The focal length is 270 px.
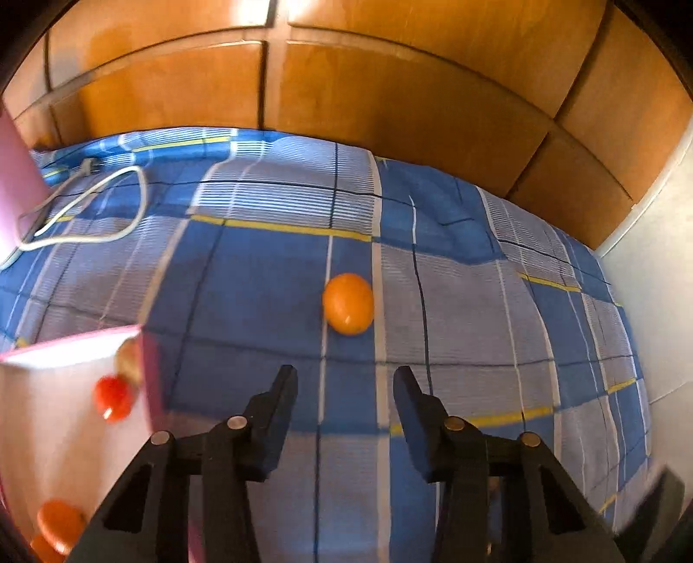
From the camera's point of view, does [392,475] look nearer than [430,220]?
Yes

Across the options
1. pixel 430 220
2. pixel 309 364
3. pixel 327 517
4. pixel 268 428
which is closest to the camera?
pixel 268 428

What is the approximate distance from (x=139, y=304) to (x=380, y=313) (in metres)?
0.188

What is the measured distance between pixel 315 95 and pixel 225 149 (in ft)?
0.427

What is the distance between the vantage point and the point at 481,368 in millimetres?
195

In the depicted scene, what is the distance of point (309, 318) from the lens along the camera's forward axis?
18.7cm

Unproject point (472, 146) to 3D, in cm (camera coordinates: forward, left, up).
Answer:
(29.3, -17.8, 21.6)

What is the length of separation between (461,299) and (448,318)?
2.8 centimetres

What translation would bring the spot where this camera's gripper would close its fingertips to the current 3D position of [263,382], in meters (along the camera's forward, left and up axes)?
(0.027, 0.051, -0.016)

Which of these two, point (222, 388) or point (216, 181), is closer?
point (222, 388)

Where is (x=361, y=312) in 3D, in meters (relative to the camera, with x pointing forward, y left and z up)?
(0.172, -0.011, -0.007)

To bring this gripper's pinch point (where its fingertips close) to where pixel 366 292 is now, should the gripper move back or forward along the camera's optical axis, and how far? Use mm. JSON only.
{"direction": "forward", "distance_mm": 46}

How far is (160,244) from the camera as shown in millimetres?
184

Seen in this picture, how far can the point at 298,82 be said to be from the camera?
0.227 meters

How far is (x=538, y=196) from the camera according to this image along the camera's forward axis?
13.75 inches

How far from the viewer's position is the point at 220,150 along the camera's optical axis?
0.272 m

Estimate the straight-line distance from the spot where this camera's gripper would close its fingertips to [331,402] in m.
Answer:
0.043

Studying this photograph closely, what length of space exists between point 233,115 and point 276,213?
0.175m

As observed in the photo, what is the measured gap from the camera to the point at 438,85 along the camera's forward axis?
22.4 centimetres

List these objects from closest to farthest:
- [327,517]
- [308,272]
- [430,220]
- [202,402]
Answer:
[327,517] → [202,402] → [308,272] → [430,220]

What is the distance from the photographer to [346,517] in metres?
0.121

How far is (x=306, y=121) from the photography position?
27.4cm

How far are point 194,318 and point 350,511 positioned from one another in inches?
6.42

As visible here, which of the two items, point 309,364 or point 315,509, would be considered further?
point 309,364

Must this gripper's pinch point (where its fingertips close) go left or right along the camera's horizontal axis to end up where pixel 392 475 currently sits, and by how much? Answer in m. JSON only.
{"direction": "right", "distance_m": 0.031}

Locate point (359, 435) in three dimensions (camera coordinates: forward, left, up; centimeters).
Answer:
(15.3, -0.9, -8.4)

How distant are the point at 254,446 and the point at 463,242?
0.868 ft
